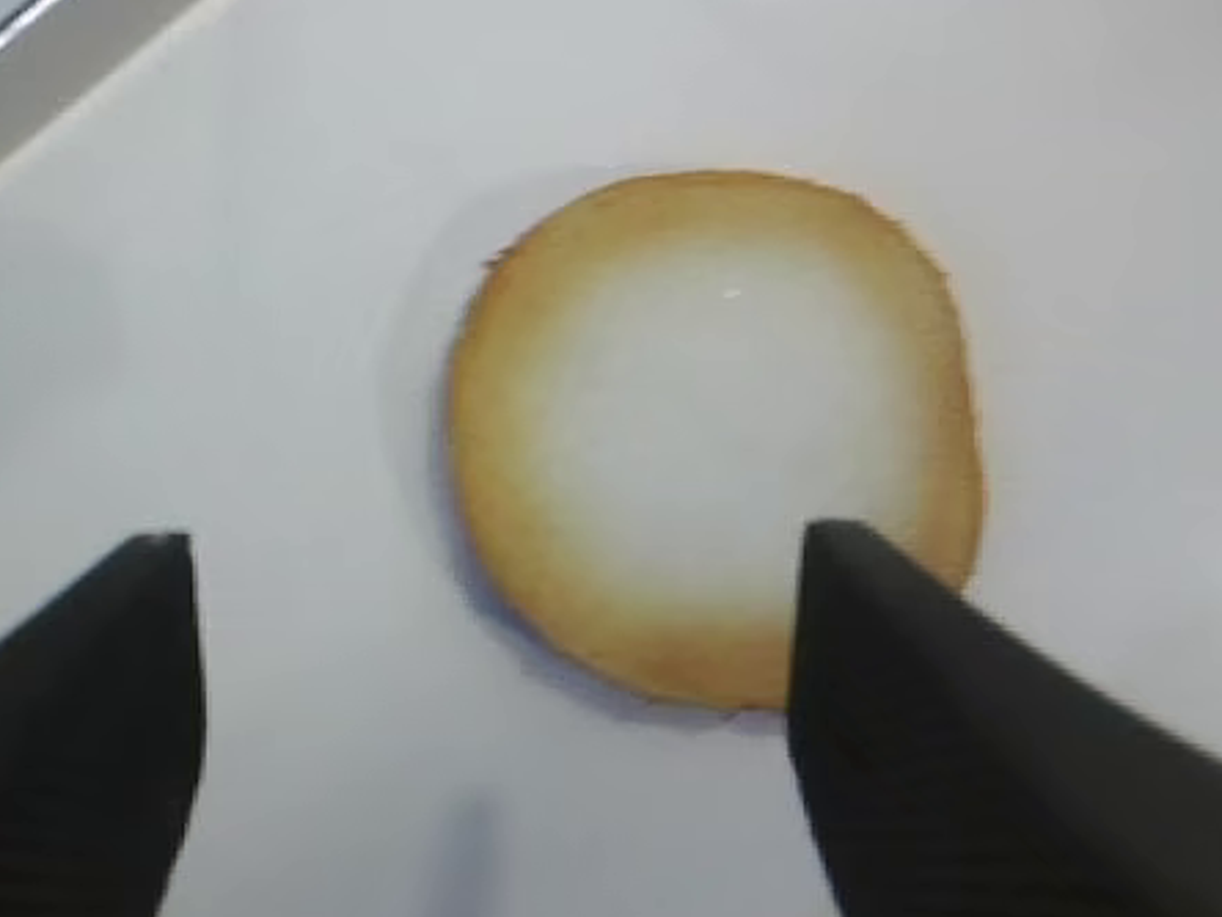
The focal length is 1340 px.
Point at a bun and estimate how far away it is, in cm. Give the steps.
Pixel: (708, 430)
Opposite edges: (695, 171), (731, 713)
Span in the image = √((731 - 695)² + (713 - 171)²) = 543 px
True span ≈ 9.4 cm
Depth = focal length × true span / span in the image = 1340 × 9.4 / 543 = 23.2 cm
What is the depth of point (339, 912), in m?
0.25
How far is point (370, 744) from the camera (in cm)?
25.1
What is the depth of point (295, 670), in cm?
25.0
